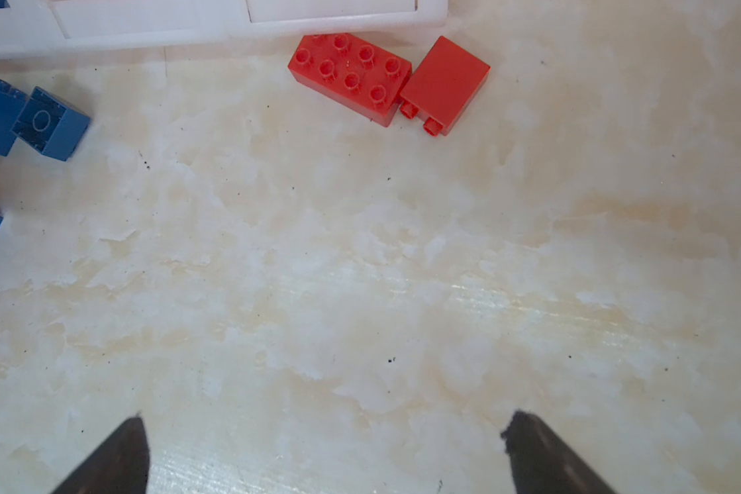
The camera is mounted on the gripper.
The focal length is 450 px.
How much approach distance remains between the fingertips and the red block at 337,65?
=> About 0.193m
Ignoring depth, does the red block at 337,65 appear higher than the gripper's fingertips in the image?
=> Yes
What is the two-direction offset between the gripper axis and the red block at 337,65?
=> Right by 0.006m, then up by 0.037m
